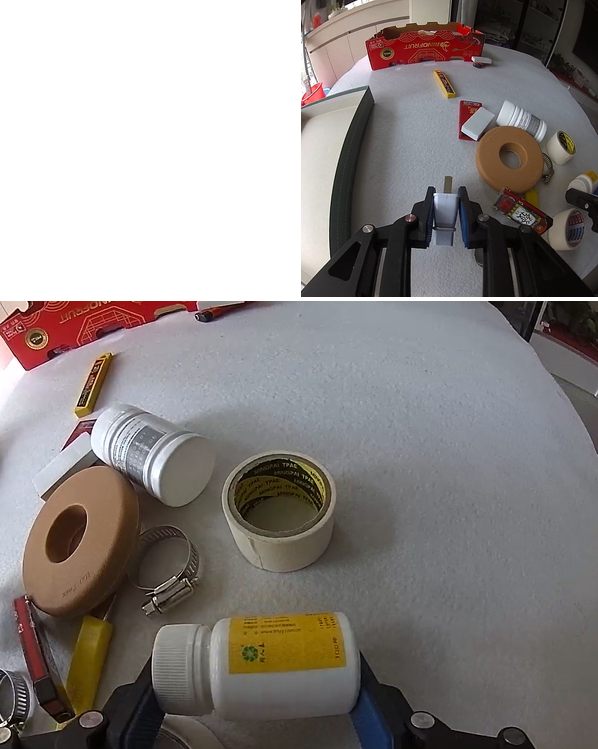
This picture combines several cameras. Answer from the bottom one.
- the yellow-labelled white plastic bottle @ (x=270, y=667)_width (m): 0.03
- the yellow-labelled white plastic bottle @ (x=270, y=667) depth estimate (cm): 9
